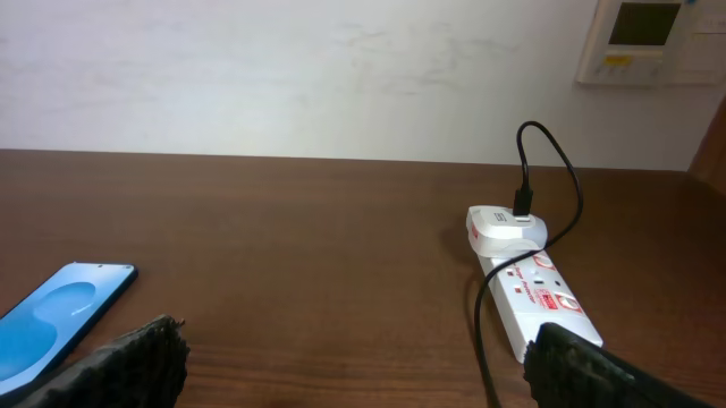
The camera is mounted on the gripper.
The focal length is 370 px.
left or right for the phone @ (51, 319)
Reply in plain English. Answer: The answer is left.
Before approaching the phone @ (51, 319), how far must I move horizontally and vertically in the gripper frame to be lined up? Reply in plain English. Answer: Shift 25.6 centimetres left and 14.2 centimetres down.
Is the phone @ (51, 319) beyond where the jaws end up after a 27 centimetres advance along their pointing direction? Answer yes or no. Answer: No.
